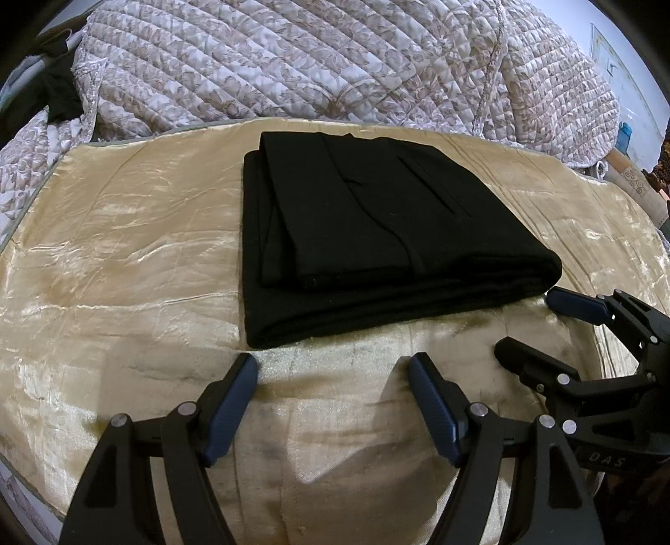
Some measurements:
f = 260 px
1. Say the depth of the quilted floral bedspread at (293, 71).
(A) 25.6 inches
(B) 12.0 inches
(B) 12.0 inches
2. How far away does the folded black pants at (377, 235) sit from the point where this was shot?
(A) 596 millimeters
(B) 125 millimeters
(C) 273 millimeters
(B) 125 millimeters
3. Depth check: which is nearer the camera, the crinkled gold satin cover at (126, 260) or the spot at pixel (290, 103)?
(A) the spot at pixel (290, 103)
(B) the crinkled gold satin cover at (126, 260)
(B) the crinkled gold satin cover at (126, 260)
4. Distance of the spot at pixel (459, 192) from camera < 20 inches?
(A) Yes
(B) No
(A) Yes
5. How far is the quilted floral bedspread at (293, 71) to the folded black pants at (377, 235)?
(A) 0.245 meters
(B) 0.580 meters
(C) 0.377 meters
(C) 0.377 meters
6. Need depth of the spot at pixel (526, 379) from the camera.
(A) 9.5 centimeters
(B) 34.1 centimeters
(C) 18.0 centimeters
(A) 9.5 centimeters
